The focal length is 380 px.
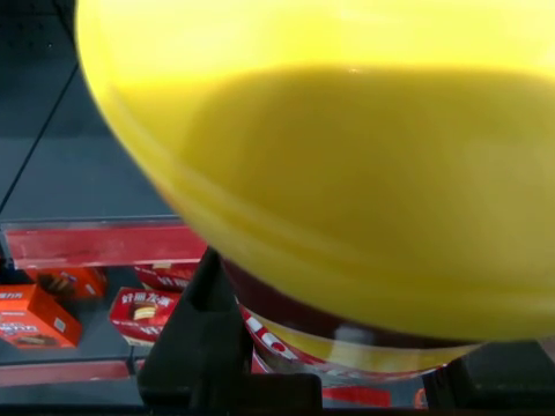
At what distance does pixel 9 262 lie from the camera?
1.295 feet

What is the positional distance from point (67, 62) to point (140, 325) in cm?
41.1

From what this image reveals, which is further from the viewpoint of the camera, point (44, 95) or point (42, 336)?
point (42, 336)

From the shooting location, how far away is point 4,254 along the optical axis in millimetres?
388

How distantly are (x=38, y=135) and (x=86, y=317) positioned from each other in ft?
1.357

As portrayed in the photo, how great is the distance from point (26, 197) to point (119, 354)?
1.341ft

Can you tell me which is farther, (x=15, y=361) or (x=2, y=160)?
(x=15, y=361)

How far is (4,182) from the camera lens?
0.404 metres

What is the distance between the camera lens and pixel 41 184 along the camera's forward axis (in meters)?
0.401

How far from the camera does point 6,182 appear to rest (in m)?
0.404

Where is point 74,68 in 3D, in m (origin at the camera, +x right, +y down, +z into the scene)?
(-0.263, -0.182, 0.506)

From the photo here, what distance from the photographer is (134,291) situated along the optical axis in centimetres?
66.1

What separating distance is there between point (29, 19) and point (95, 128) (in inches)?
7.76

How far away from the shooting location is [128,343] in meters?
0.703

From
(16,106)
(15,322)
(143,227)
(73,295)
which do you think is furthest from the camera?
(73,295)

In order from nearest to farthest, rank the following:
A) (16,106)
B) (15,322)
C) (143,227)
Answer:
(143,227) → (16,106) → (15,322)

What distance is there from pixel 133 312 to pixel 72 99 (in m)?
0.347

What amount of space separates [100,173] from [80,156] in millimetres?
39

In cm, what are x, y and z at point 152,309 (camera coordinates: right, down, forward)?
(-20.9, 17.0, 64.8)

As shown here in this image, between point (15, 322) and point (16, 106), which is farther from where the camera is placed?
point (15, 322)

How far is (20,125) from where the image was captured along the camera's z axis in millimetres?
454

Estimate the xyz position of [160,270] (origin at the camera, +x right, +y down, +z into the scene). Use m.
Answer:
(-0.200, 0.108, 0.664)

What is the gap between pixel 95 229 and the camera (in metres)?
0.373
